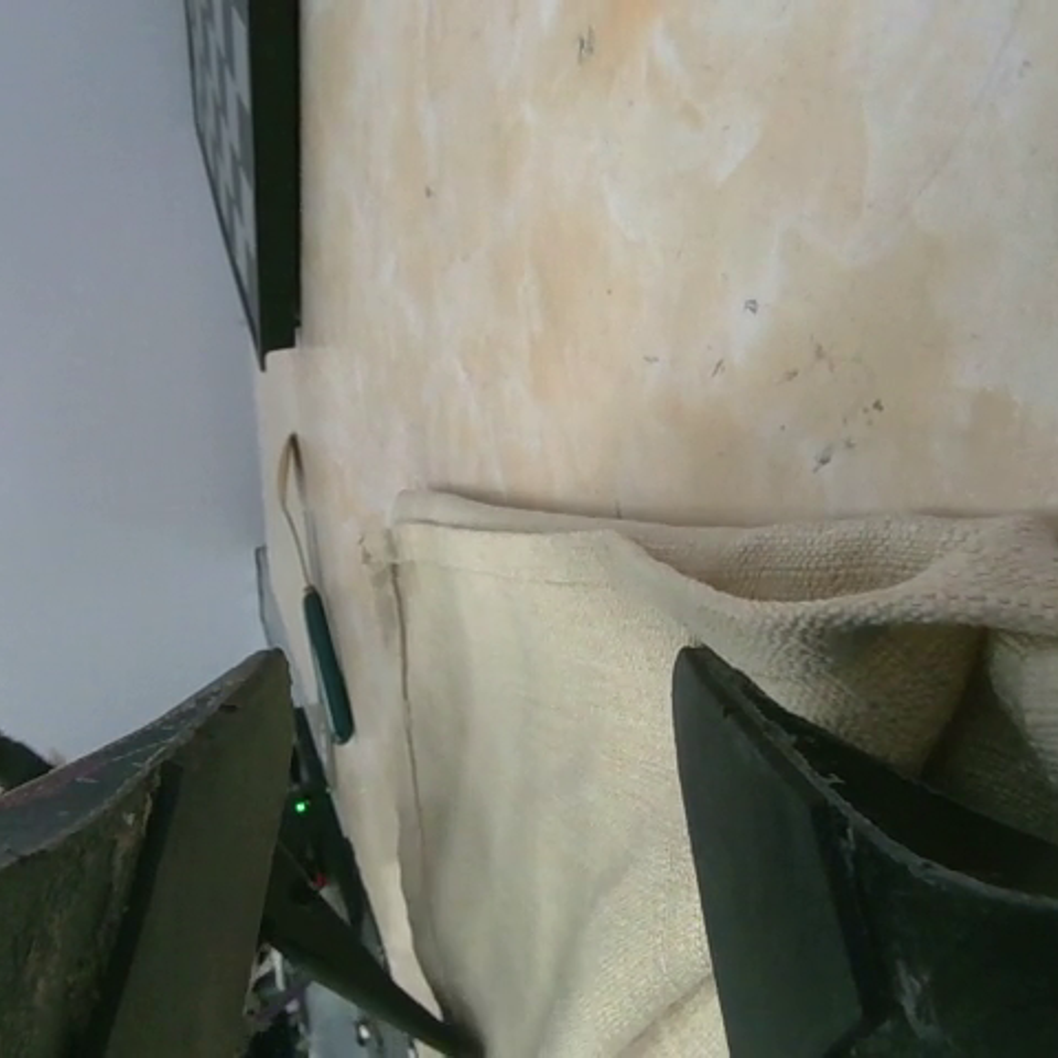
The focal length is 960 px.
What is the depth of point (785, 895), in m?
0.092
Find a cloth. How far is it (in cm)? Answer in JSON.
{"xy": [924, 629], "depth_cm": 9.9}
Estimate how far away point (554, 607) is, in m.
0.203
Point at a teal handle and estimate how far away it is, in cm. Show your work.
Pixel: (333, 693)
Endpoints: (308, 590), (346, 741)
Apparent span = sqrt((346 - 308)^2 + (741 - 590)^2) = 156 px
Actual span: about 8.6 cm
Distance = focal length * actual span / apparent span = 960 * 8.6 / 156 = 52.9 cm
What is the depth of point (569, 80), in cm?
17.1
